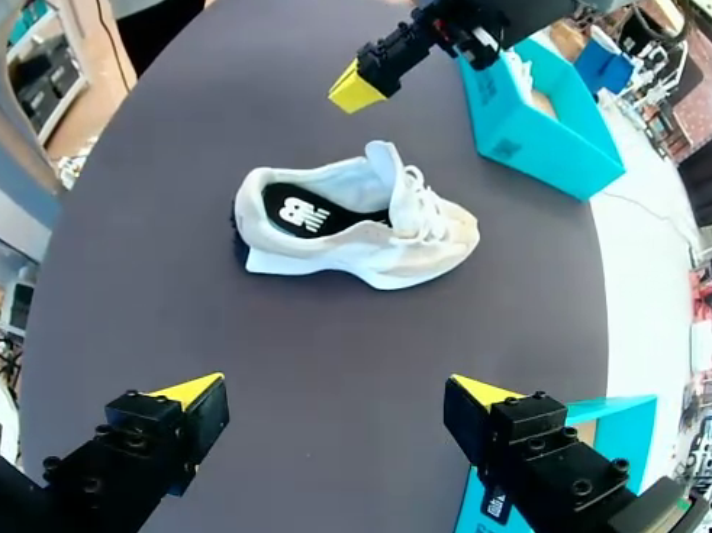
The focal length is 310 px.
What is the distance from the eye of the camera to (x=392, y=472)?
0.983 ft

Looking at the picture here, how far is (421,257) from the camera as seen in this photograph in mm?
328

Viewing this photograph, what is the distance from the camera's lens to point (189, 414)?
0.231 ft

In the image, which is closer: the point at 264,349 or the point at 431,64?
the point at 264,349

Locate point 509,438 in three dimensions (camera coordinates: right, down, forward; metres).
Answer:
(0.040, 0.044, 0.062)

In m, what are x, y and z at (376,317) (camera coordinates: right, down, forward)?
(0.024, 0.060, 0.353)

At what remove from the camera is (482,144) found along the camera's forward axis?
1.543 ft

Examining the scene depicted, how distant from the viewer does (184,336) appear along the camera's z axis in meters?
0.297

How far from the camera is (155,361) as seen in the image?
0.280 meters

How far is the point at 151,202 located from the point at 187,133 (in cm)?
12.2

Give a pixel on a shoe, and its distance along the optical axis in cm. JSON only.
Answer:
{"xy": [354, 249], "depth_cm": 28.8}

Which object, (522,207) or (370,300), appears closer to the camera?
(370,300)

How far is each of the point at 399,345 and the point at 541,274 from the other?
0.909ft

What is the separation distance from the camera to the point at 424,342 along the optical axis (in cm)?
35.6

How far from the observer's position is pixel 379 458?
303mm

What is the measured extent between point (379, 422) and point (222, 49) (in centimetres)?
68.3

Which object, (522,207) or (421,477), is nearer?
(421,477)

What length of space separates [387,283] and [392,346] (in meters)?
0.075
